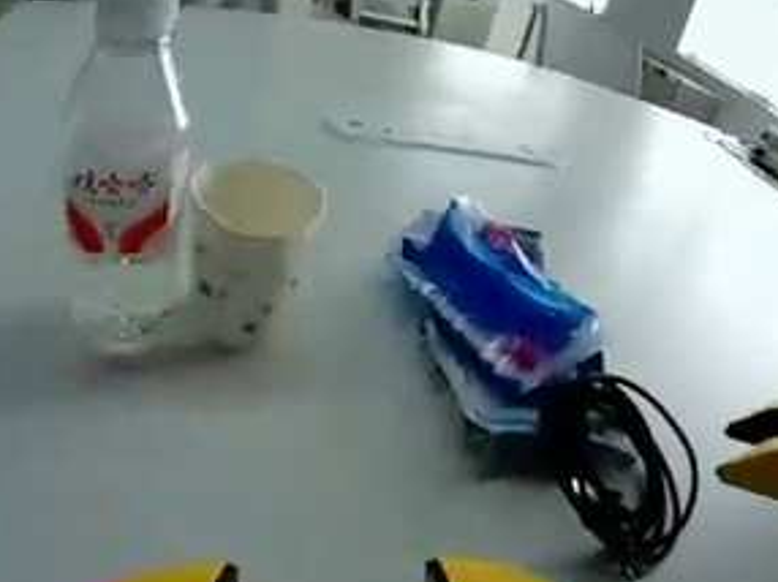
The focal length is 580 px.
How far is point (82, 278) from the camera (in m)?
0.25
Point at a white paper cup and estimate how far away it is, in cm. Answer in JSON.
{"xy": [257, 210], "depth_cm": 30.3}
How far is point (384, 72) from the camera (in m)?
0.81
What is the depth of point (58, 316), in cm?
28.6
